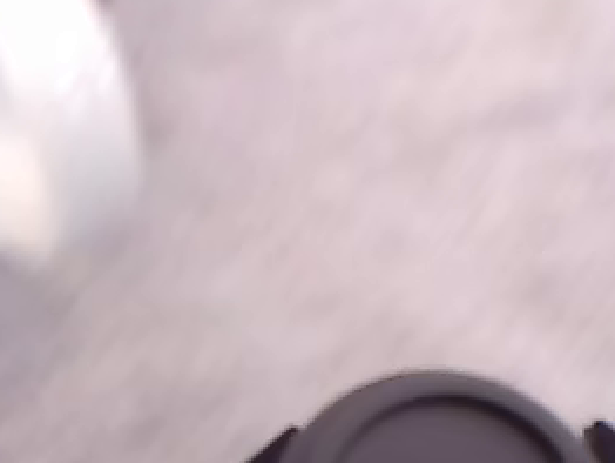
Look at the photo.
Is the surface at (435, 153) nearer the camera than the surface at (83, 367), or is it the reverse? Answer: surface at (83, 367)
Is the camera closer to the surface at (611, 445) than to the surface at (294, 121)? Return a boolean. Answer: true
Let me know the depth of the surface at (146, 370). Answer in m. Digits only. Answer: 0.173
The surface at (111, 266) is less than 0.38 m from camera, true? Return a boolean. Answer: true
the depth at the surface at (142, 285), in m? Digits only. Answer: 0.185
